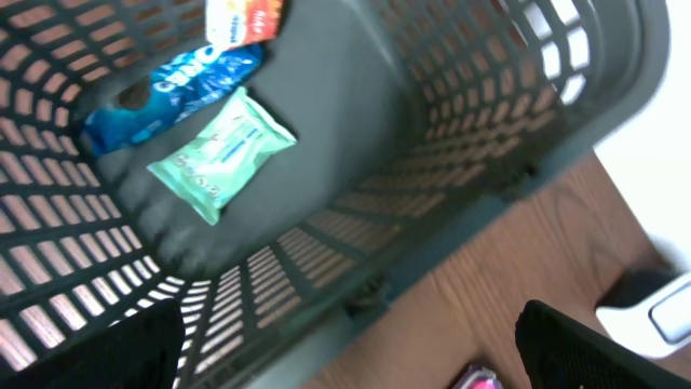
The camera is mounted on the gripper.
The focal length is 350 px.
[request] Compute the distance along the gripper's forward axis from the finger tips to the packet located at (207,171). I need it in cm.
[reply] 25.3 cm
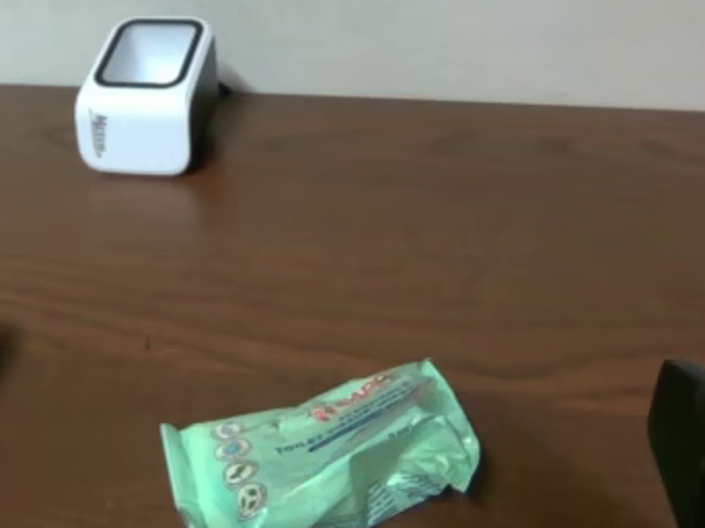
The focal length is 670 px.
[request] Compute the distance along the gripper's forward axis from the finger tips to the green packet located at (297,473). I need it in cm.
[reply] 10.7 cm
